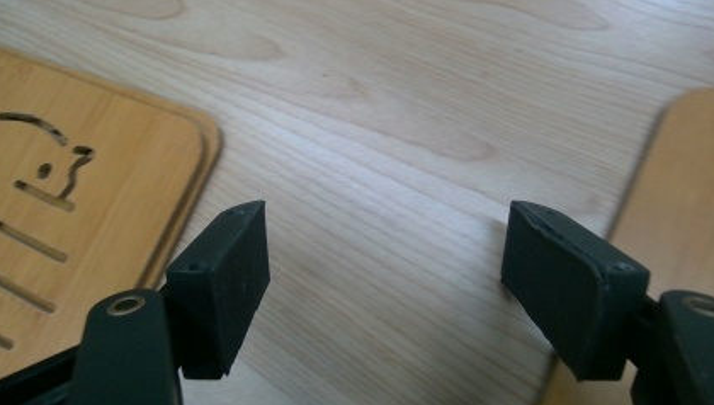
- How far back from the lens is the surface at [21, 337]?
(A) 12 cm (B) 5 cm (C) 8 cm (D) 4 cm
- A
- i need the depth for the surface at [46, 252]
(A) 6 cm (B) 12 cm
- B
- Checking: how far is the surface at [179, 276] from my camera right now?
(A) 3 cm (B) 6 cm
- B
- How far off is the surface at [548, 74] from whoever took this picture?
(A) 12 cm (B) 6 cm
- A
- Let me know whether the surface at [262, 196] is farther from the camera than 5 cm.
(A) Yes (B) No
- A
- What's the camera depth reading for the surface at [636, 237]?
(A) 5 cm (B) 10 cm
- B
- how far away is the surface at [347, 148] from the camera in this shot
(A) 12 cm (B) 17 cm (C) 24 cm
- A
